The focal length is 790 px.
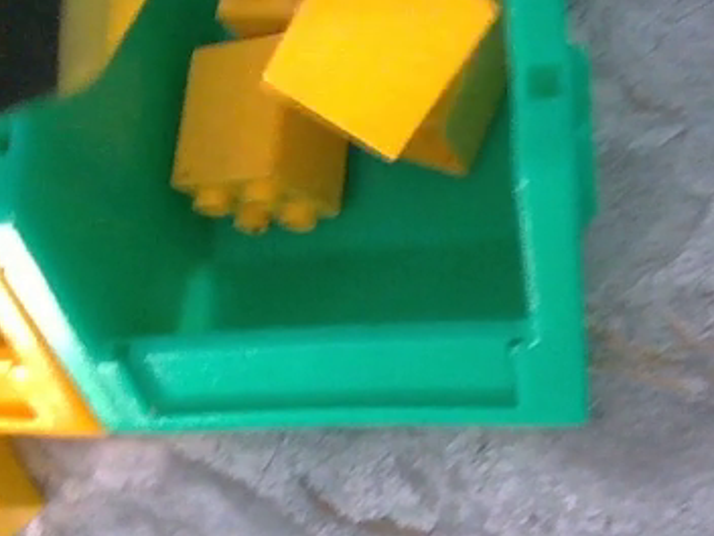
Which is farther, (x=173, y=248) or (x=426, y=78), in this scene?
(x=173, y=248)

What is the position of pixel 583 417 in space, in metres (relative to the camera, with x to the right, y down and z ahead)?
(0.049, 0.033, 0.167)

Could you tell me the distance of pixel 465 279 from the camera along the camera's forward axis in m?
0.214

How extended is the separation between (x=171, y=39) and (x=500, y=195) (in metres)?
0.101

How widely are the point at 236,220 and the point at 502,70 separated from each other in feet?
0.275

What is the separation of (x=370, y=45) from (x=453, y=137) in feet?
0.165

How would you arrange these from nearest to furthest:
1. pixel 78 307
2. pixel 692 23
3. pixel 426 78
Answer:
pixel 426 78
pixel 78 307
pixel 692 23

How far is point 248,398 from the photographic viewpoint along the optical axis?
18.9 centimetres

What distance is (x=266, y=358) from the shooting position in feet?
0.597

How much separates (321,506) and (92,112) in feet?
0.377

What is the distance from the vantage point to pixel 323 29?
0.162 m

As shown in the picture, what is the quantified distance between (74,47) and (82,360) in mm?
121

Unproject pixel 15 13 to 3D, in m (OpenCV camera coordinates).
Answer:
(-0.030, -0.022, 0.076)

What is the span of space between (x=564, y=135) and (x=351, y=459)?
11.5 centimetres

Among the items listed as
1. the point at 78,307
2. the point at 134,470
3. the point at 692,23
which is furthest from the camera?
the point at 134,470

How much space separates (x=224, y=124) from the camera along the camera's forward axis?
211 mm

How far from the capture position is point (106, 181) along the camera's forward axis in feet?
0.650

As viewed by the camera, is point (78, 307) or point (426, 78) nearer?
point (426, 78)

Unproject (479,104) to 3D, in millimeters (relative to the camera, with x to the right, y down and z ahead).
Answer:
(33, -44, 214)

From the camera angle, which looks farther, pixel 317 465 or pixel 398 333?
pixel 317 465

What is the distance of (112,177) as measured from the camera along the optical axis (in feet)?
0.659

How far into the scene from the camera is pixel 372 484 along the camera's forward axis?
0.211 metres

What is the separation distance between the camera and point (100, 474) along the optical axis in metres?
0.241
